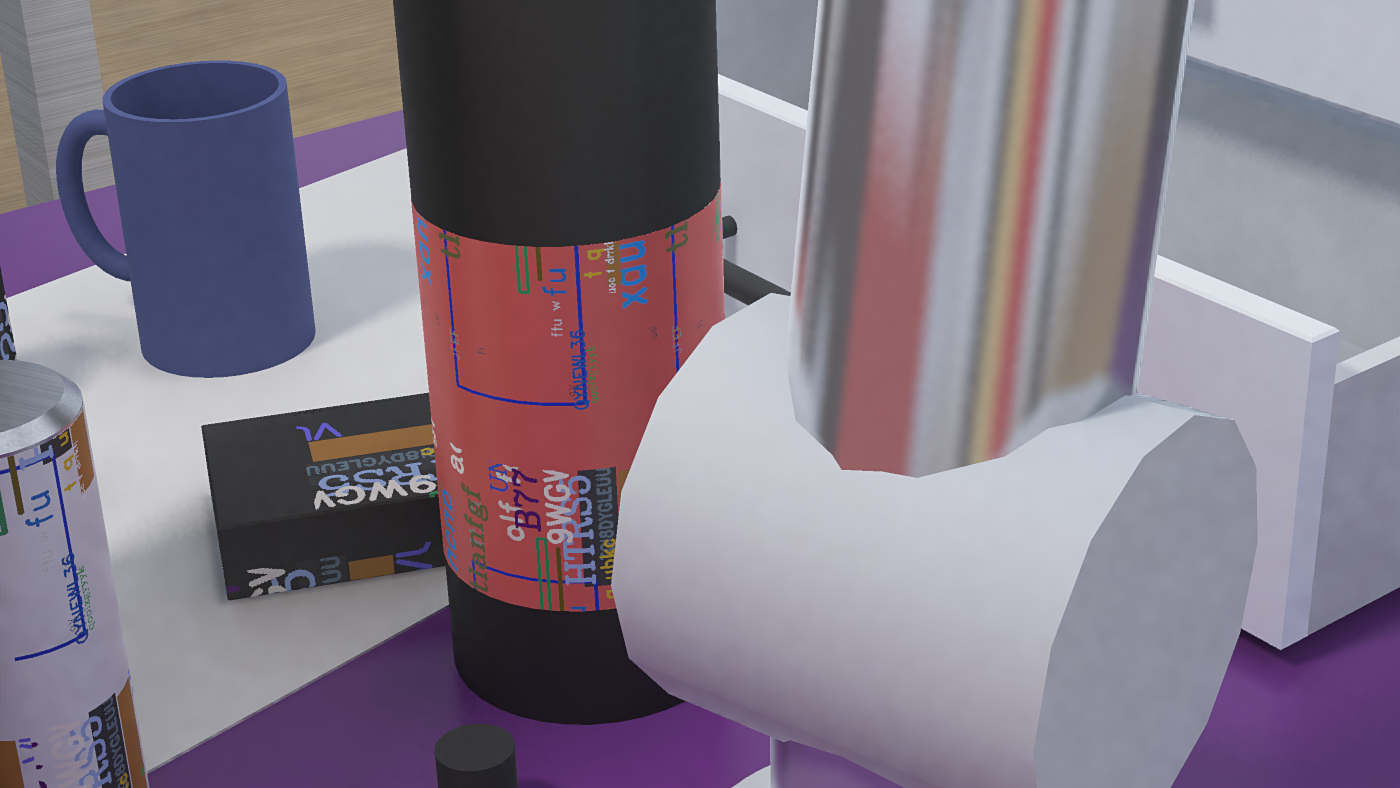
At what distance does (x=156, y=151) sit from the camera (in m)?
0.858

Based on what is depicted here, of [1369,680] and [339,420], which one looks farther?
[339,420]

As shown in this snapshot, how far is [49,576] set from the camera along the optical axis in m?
0.592

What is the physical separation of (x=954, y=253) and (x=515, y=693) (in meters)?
0.277

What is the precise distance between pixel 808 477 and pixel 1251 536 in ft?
0.359

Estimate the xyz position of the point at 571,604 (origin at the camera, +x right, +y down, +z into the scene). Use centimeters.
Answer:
(-3.7, 6.1, 66.8)

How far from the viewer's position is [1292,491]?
0.674m

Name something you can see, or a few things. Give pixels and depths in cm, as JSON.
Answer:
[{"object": "box", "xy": [325, 495], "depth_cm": 75.7}]

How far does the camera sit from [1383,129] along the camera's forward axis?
1.019m

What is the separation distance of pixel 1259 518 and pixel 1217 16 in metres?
0.221

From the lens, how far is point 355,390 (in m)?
0.886

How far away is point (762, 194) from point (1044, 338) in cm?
38.7

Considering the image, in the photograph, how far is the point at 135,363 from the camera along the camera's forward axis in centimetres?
91.3

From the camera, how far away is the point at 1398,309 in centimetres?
85.6

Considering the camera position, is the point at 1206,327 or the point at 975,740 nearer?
the point at 975,740

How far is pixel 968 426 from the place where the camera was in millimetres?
472

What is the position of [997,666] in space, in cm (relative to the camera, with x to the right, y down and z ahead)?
(5.9, 5.4, 45.9)

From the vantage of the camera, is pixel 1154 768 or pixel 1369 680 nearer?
pixel 1154 768
